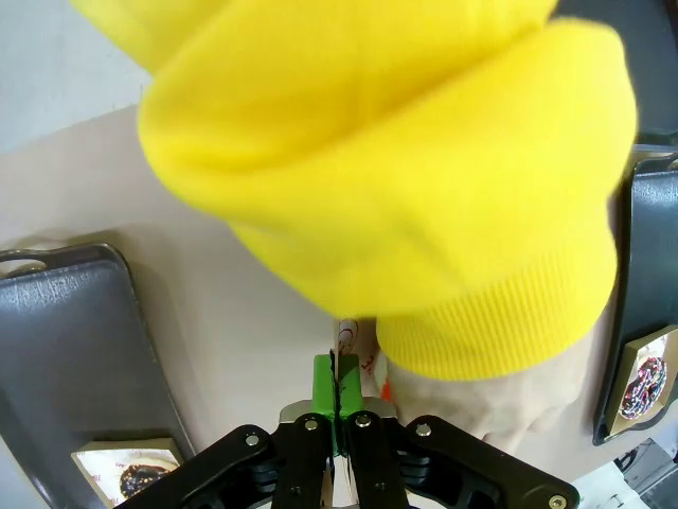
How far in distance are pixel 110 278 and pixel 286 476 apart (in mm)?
291

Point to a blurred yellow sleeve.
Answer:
[381,180]

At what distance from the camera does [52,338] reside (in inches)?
11.96

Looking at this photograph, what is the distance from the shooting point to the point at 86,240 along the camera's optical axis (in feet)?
0.945

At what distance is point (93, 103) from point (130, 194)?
9.0 cm

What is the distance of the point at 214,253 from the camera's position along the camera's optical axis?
306 mm

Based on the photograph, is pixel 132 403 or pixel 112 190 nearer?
pixel 112 190

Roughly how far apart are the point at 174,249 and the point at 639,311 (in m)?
0.527

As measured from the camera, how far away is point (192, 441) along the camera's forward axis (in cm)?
35.2

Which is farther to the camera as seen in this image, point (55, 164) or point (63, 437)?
point (63, 437)

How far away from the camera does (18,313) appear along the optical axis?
11.52 inches

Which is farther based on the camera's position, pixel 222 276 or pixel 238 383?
pixel 238 383

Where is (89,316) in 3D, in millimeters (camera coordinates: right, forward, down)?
(-233, 303, 53)

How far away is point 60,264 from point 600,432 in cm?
65.4

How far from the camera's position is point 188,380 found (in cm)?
33.3

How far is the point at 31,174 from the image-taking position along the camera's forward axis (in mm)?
265

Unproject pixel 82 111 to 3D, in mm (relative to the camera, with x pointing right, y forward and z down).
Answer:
(-221, 260, -127)

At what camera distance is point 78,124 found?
0.862ft
